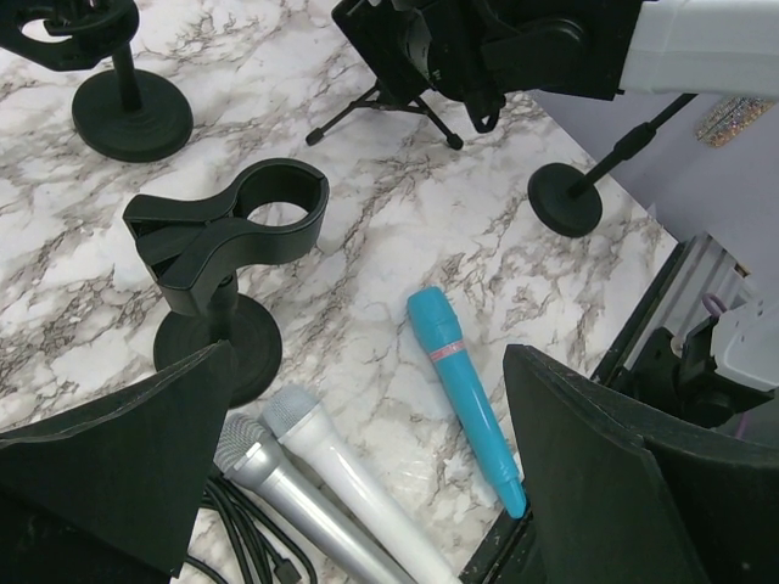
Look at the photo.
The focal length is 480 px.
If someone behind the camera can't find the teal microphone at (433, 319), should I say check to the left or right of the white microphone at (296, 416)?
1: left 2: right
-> 2
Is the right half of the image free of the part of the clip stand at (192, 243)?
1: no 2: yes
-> 2
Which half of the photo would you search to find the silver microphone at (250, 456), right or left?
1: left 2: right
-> 1
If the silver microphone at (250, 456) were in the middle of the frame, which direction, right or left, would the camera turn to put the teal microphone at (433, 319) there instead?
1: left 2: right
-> 2
